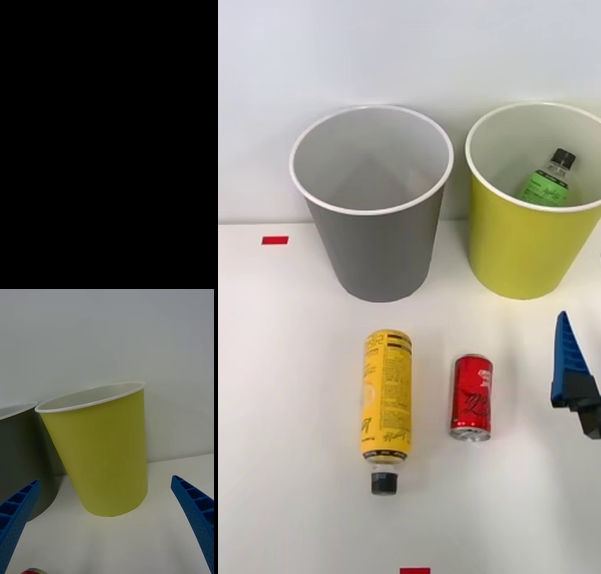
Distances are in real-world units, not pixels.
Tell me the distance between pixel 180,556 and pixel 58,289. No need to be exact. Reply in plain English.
Just about 52 centimetres.
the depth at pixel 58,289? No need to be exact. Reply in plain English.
I'd estimate 35 centimetres.
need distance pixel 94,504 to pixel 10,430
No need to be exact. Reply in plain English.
approx 21 centimetres
